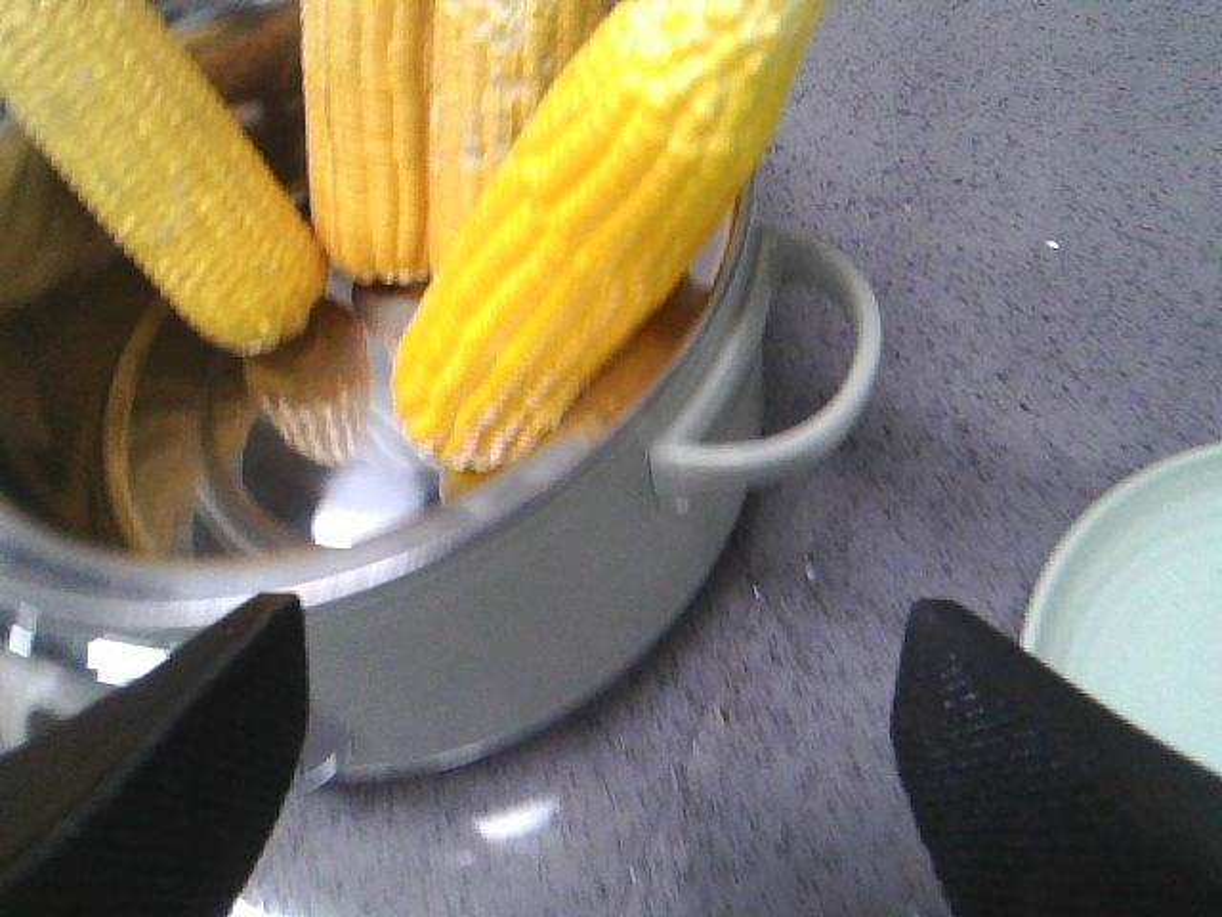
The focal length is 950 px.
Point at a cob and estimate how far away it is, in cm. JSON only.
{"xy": [646, 134], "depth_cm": 16.8}
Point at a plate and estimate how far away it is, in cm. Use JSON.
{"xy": [1127, 600], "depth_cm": 29.2}
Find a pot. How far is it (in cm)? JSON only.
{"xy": [472, 602], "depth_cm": 20.6}
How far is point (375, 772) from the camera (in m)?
0.253
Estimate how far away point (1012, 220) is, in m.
0.396
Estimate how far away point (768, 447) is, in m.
0.204
